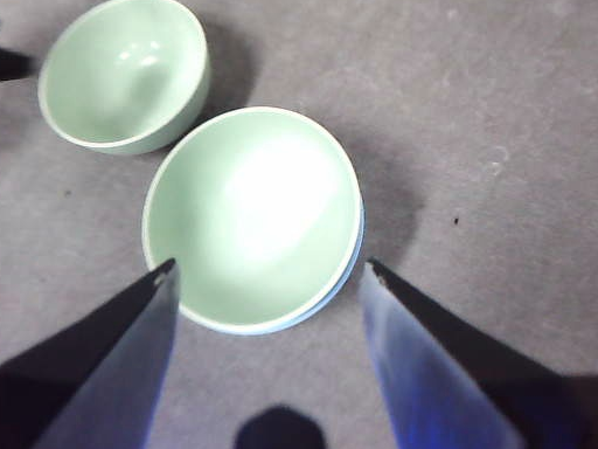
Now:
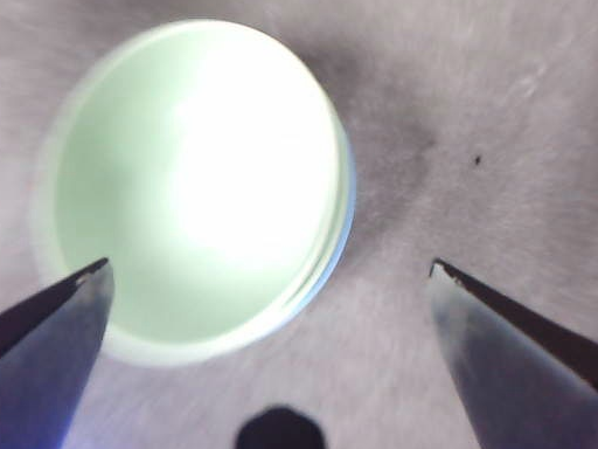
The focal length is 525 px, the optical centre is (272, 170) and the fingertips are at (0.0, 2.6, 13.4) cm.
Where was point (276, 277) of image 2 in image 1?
[298, 293]
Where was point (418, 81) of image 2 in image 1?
[413, 158]
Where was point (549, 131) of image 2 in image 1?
[511, 202]
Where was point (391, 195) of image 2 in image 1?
[389, 243]
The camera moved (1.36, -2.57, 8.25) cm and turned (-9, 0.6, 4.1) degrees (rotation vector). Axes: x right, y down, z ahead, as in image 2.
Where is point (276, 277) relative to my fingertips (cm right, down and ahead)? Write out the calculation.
Match in image 1: (298, 293)
Lens distortion: small
Corrected for the turn = (298, 293) rotated by (9, -0.6, -4.1) degrees = (298, 207)
Shift in y = 207 − 277 = -70 px
Pixels from centre = 207 − 170 = 37 px
Depth = (focal length × move down − pixels from centre × move ahead) / shift = (525 × (-2.57) − 37 × 8.25) / (-70) = (-1349.25 − 305.25) / (-70) = -1654.5 / (-70) = 23.6 cm
Right of the camera = (x − centre x) × depth / focal length = (276 − 272) × 23.6 / 525 = 0.2 cm
Down from the camera = (y − centre y) × depth / focal length = (277 − 170) × 23.6 / 525 = 4.8 cm
Offset = (right, down, depth) − fingertips = (0.2, 4.8, 23.6) − (0.0, 2.6, 13.4) = (0.2, 2.2, 10.2) cm
If I closed now, would that point be between the fingertips? no
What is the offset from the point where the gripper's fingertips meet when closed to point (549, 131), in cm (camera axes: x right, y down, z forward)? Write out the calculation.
Match in image 1: (511, 202)
Lens distortion: small
Corrected for the turn = (511, 202) rotated by (9, -0.6, -4.1) degrees = (504, 102)
Shift in x = 504 − 549 = -45 px
Pixels from centre = 504 − 272 = 232 px
Depth = (focal length × move right − pixels from centre × move ahead) / shift = (525 × 1.36 − 232 × 8.25) / (-45) = (714 − 1914) / (-45) = -1200 / (-45) = 26.7 cm
Right of the camera = (x − centre x) × depth / focal length = (549 − 272) × 26.7 / 525 = 14.1 cm
Down from the camera = (y − centre y) × depth / focal length = (131 − 170) × 26.7 / 525 = -2.0 cm
Offset = (right, down, depth) − fingertips = (14.1, -2.0, 26.7) − (0.0, 2.6, 13.4) = (14.1, -4.6, 13.3) cm
If I closed now, would that point be between the fingertips? no
